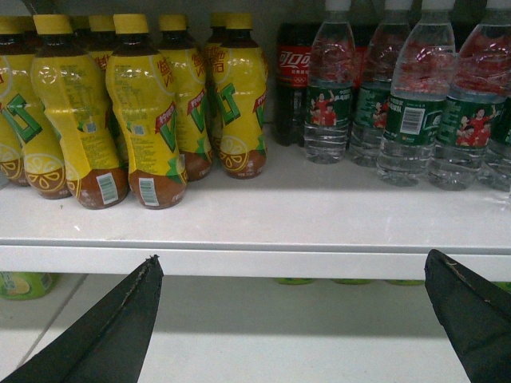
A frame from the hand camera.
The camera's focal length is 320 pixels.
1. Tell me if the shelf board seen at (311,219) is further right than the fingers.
yes
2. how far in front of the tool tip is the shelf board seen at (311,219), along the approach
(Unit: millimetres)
about 232 millimetres
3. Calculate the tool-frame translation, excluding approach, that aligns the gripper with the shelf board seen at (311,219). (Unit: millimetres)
50 millimetres right, then 140 millimetres down
